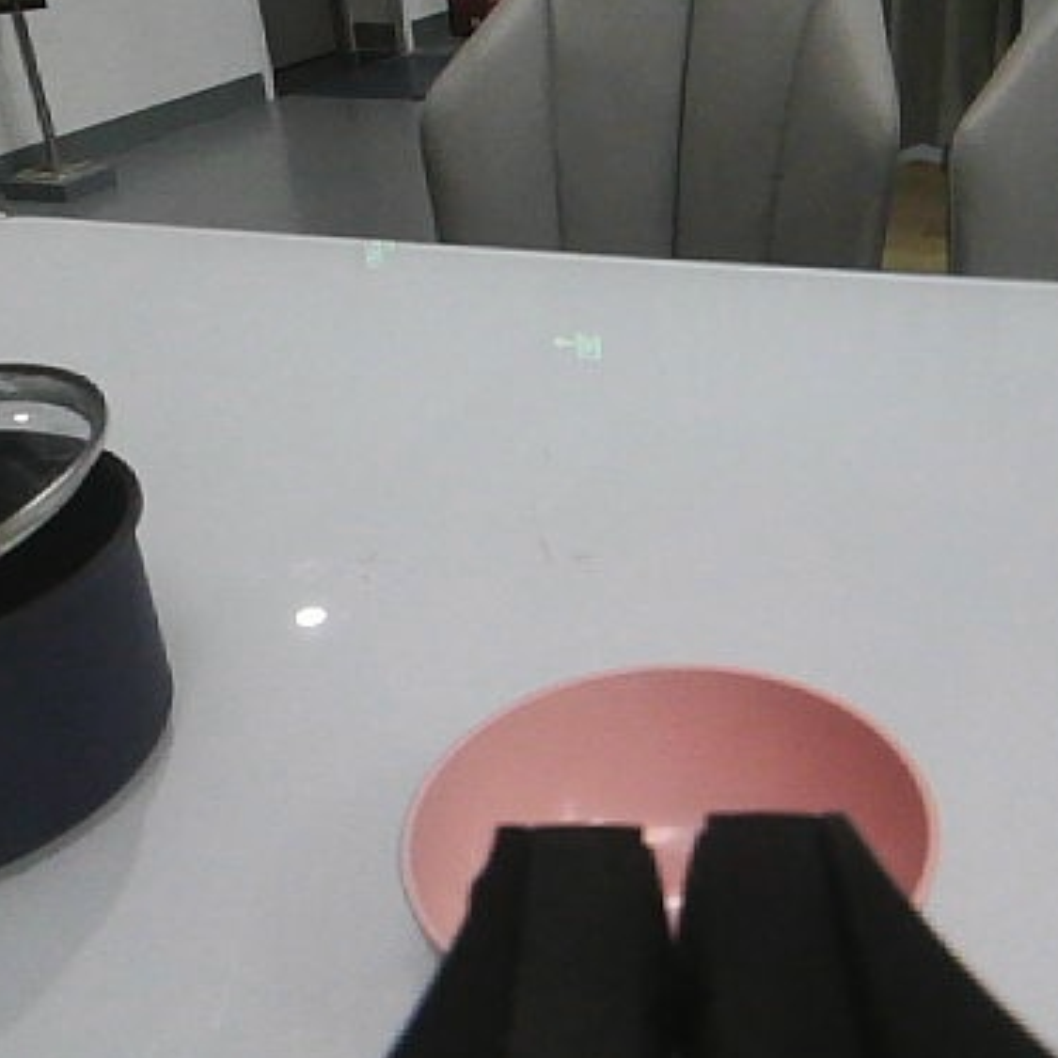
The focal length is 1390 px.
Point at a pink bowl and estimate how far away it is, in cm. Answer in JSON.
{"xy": [653, 749], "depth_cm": 41.0}
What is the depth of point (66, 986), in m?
0.39
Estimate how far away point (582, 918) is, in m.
0.10
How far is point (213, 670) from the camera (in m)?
0.52
